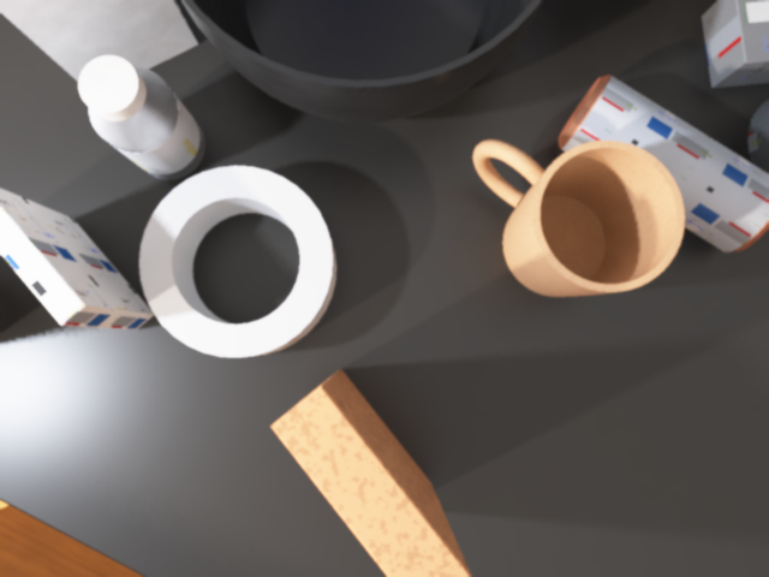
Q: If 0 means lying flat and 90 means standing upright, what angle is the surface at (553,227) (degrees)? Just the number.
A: 0
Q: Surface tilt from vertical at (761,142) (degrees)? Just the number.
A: 0
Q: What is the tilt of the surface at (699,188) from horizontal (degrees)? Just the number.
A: 28
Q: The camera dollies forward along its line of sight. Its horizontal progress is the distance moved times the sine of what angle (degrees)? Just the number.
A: 5
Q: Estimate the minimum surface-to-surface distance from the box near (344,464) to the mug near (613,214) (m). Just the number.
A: 0.124
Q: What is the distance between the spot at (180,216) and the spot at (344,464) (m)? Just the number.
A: 0.207
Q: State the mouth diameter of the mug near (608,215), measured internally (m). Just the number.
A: 0.072
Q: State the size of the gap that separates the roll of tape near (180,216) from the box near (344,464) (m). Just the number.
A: 0.032
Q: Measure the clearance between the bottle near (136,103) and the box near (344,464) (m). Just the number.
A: 0.164
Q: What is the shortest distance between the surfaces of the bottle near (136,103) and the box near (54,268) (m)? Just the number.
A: 0.056
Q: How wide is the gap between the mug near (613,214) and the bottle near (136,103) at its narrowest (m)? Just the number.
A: 0.173
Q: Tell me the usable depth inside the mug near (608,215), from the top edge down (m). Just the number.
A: 0.098
